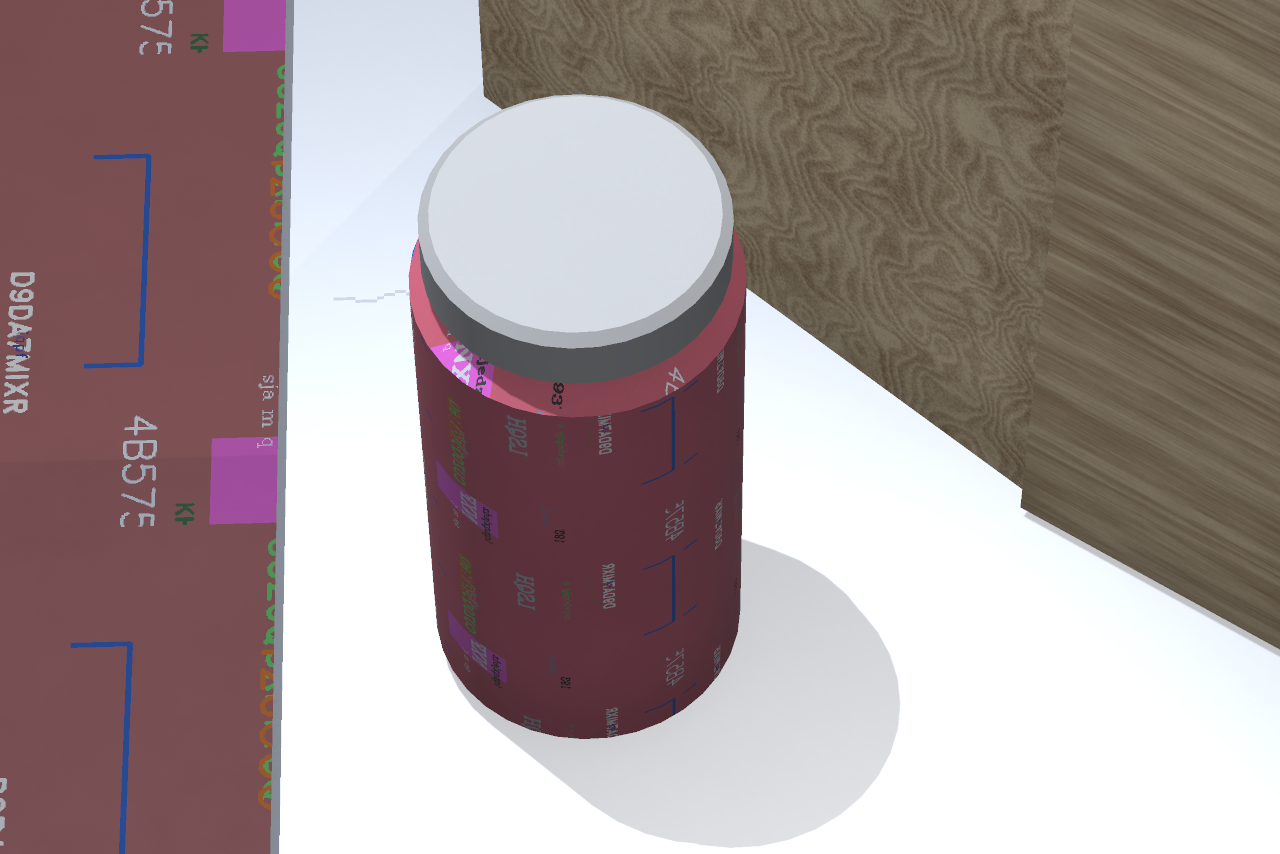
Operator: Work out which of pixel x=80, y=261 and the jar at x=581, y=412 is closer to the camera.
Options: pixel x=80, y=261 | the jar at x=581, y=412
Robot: the jar at x=581, y=412
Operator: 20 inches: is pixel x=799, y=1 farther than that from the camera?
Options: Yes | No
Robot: Yes
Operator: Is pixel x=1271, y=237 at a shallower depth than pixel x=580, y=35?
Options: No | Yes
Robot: Yes
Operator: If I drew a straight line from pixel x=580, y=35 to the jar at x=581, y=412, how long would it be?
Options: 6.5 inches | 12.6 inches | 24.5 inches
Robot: 6.5 inches
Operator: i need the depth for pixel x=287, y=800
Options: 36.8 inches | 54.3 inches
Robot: 36.8 inches
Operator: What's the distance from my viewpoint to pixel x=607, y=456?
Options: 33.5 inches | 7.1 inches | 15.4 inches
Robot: 33.5 inches
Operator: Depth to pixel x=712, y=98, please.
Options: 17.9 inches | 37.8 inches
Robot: 37.8 inches
